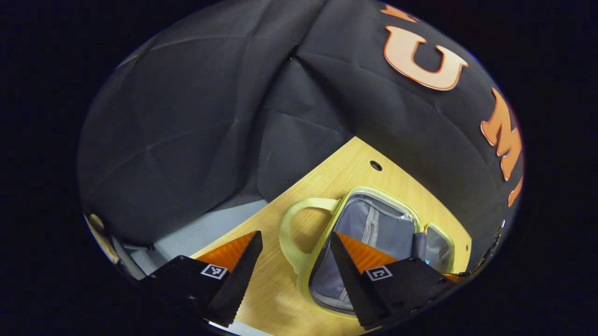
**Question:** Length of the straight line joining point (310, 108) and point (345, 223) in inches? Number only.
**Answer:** 23.4

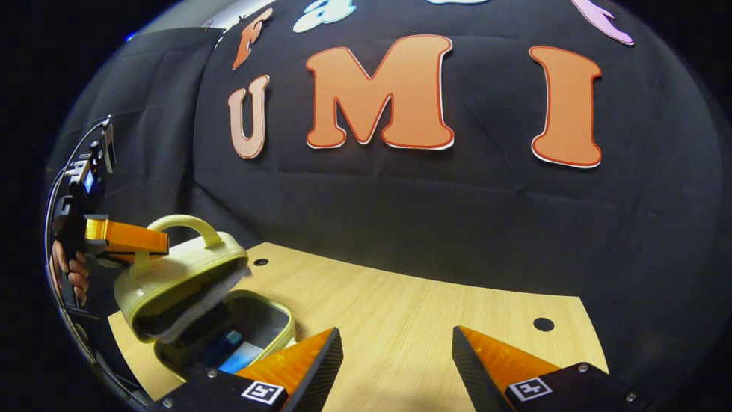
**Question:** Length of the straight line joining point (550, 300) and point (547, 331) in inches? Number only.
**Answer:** 5.1

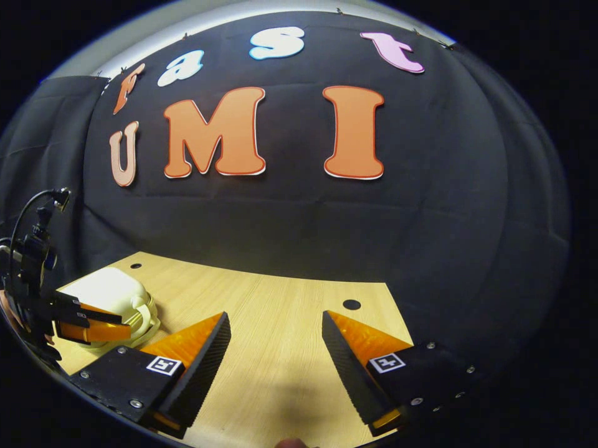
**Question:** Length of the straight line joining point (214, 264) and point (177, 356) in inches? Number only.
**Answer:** 26.0

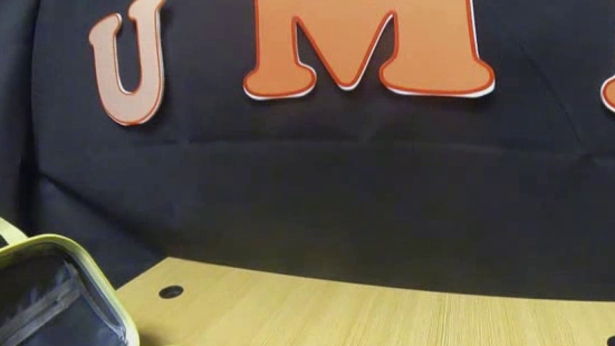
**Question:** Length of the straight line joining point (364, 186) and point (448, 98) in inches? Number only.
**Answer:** 7.6

